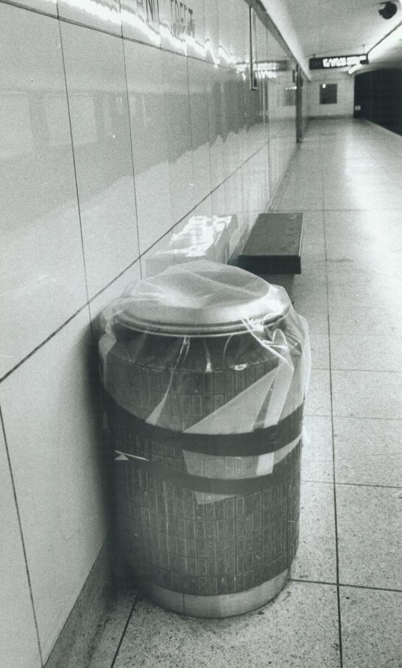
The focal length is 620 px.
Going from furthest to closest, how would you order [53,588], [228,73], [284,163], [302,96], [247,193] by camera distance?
1. [302,96]
2. [284,163]
3. [247,193]
4. [228,73]
5. [53,588]

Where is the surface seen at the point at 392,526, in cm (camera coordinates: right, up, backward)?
(72, -72, -234)

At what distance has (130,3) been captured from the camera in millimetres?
2182

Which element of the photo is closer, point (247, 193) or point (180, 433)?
point (180, 433)

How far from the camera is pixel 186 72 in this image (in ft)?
10.2

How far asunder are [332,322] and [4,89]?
347 centimetres

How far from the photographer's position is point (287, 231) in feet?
17.6

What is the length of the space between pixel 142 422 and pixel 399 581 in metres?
1.06

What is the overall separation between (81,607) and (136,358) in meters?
0.77

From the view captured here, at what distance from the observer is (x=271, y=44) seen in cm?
835

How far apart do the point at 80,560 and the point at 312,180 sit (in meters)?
10.8

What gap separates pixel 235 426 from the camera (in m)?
1.71

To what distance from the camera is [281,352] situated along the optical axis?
1.74 m

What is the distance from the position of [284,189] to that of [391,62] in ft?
59.9

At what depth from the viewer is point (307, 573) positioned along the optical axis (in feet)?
7.04

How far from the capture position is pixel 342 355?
154 inches

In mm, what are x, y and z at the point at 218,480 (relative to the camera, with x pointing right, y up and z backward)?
(49, -411, -1743)

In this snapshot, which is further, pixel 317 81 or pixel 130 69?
pixel 317 81

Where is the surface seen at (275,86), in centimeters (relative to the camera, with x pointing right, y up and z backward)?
(111, 369, -930)

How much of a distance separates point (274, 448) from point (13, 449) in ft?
2.45

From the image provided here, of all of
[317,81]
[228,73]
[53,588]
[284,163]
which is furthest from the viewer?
[317,81]

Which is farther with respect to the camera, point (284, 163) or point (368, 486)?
point (284, 163)

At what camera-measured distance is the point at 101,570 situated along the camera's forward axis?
2.00m
